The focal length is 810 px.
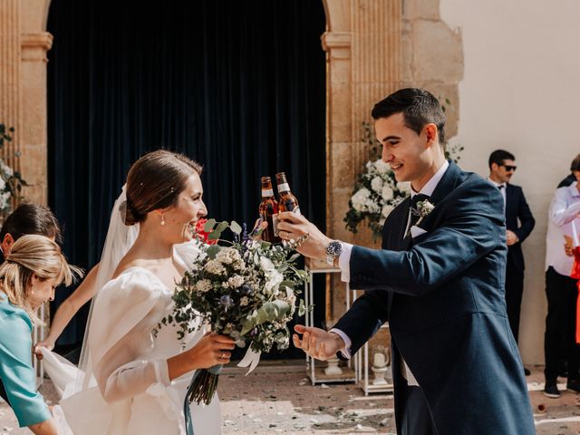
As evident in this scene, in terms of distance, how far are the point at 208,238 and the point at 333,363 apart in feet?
15.4

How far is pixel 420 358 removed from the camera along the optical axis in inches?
106

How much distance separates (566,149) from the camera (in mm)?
7645

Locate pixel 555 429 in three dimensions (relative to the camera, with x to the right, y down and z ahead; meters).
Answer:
(1.88, 1.50, 5.71)

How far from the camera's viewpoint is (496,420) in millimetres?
2582

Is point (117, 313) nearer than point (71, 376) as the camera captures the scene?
Yes

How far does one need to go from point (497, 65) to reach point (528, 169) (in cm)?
102

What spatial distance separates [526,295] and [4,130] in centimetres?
499

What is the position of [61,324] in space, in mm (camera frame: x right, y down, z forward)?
(-1179, 553, 4160)

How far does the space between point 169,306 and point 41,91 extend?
4.96 m

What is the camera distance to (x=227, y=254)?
256 cm

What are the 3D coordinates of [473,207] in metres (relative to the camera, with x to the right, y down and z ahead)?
(0.62, -0.03, 2.72)

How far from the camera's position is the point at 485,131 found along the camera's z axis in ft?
24.9

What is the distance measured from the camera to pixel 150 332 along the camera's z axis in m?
2.72

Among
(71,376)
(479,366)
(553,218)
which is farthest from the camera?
(553,218)

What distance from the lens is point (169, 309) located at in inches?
108

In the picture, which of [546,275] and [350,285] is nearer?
[350,285]

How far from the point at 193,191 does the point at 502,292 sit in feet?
3.71

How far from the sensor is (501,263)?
275 centimetres

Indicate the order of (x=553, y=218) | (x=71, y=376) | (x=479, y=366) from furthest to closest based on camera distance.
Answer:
(x=553, y=218), (x=71, y=376), (x=479, y=366)

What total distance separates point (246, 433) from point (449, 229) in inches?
135

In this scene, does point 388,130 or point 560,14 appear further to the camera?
point 560,14

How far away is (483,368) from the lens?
2.60 metres
